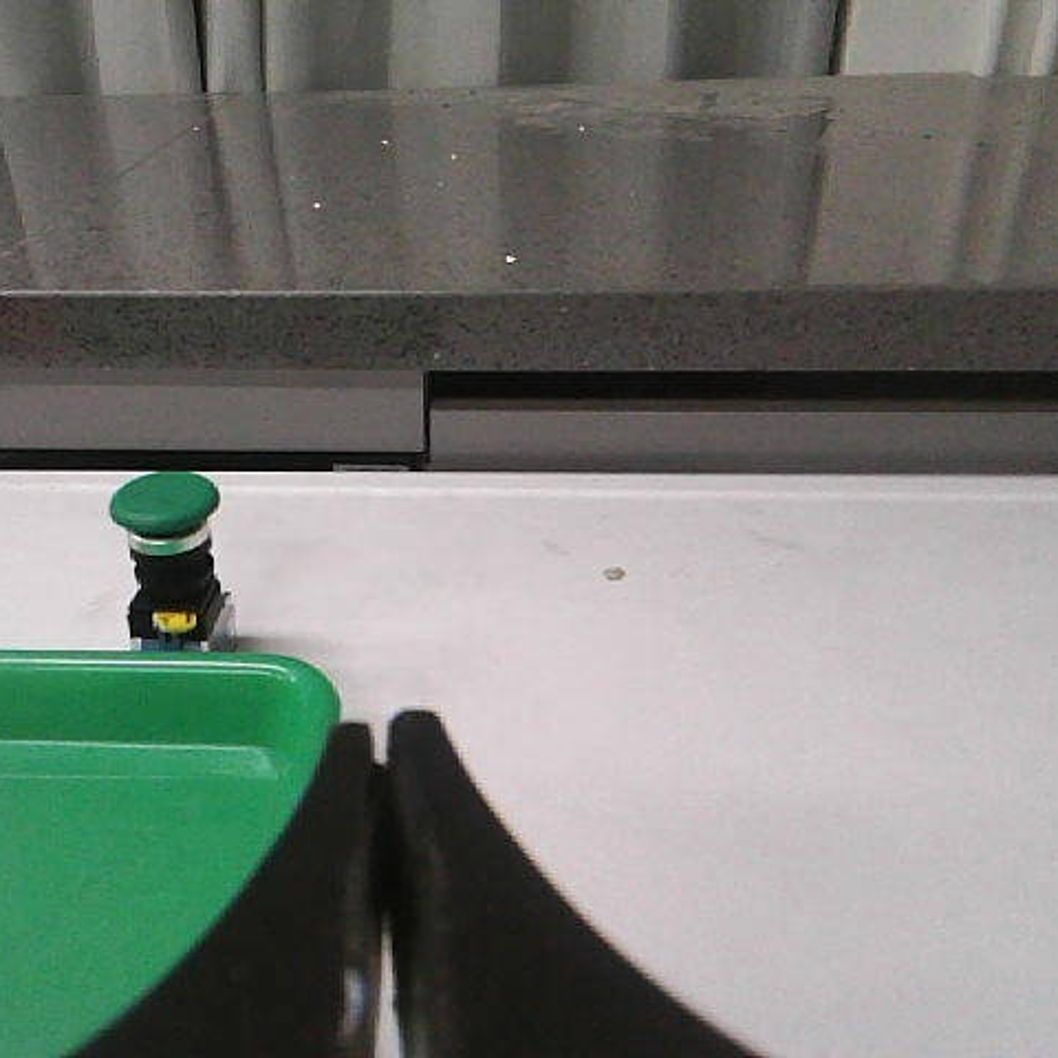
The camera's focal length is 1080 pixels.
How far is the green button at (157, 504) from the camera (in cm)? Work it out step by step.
Actual span ≈ 3.6 cm
Opposite edges: (111, 504), (217, 504)
Span in pixels = 217 - 111 = 106 px
Depth = focal length · actual span / span in pixels = 1080 · 3.6 / 106 = 36.7 cm
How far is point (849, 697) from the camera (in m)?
0.39
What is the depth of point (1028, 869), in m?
0.32
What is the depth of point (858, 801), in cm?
34.7
